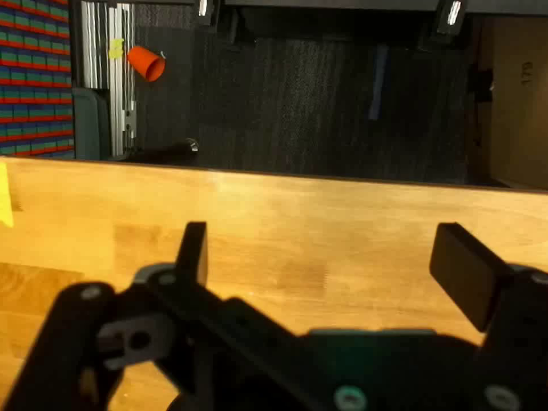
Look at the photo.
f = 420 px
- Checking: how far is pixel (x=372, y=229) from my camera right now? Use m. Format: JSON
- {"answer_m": 0.466}
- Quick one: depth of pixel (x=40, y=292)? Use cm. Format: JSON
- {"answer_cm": 56.7}
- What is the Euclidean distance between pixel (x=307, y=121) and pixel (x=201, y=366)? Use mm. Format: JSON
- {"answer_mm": 1237}
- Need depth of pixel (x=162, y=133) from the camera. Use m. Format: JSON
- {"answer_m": 1.386}
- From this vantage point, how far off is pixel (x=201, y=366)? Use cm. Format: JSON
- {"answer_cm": 9.6}
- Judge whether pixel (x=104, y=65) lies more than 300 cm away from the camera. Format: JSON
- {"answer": false}
